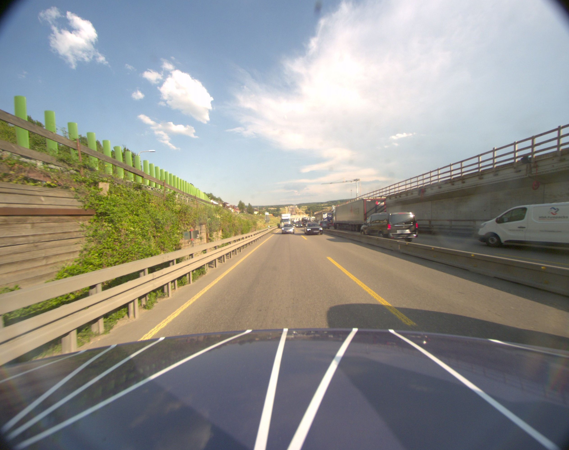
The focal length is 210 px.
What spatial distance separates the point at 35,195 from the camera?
11.6 feet

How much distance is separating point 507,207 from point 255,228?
26034 millimetres

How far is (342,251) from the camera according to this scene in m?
10.9

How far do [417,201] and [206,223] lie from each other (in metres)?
25.0

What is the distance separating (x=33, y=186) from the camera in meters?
3.36

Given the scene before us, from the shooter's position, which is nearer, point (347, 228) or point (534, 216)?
point (534, 216)

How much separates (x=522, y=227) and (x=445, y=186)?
13139 millimetres

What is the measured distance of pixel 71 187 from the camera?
12.9ft

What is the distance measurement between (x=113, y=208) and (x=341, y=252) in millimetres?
9324

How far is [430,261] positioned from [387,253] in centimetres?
248

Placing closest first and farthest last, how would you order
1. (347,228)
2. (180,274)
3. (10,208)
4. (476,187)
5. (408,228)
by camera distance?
(10,208)
(180,274)
(408,228)
(476,187)
(347,228)

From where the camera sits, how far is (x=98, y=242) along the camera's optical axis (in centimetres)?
407

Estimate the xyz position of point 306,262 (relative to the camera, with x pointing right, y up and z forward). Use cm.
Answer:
(92, -153, 845)

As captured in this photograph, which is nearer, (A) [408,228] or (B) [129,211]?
(B) [129,211]

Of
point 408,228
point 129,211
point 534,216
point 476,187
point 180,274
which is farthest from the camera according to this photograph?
point 476,187

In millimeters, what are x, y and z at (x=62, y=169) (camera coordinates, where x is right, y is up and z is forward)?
(-4121, 1025, 3856)

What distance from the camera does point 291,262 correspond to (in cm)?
853

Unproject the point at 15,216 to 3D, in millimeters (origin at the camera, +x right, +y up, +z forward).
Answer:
(-3852, 123, 2966)

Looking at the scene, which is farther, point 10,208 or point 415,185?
point 415,185

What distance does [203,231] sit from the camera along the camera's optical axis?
10213 millimetres

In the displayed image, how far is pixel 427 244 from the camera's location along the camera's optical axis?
12.3 m

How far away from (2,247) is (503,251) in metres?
6.54

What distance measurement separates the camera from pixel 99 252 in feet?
13.2
